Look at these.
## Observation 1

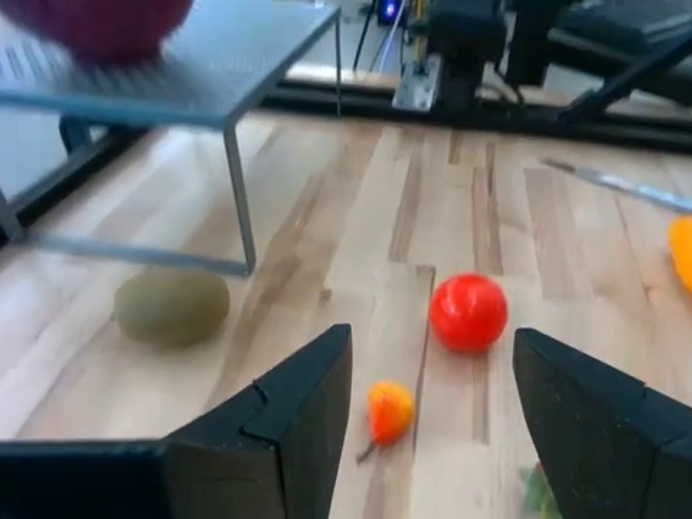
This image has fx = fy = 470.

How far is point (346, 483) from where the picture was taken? 25.6 centimetres.
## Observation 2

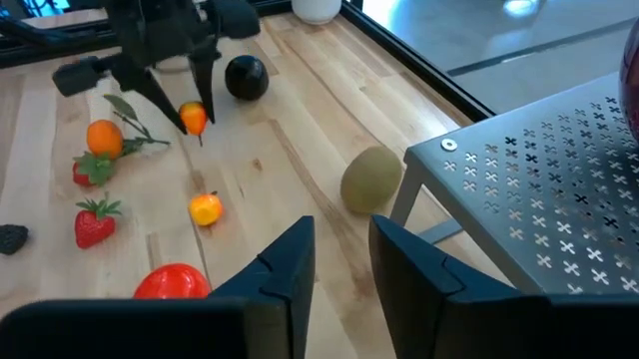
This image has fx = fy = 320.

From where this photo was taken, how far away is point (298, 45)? 54.9 centimetres.
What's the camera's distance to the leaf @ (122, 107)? 36.8 centimetres.
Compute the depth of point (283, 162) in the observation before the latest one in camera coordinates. 52.9 centimetres.
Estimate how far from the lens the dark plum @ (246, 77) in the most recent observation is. 42.0 centimetres.
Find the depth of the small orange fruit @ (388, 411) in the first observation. 26.3 centimetres.
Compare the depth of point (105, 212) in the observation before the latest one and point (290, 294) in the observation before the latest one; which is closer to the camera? Point (290, 294) in the observation before the latest one.
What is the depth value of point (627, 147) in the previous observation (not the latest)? 56.1 centimetres.
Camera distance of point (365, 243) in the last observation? 30.4 centimetres.
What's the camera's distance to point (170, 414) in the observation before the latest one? 29.2 centimetres.
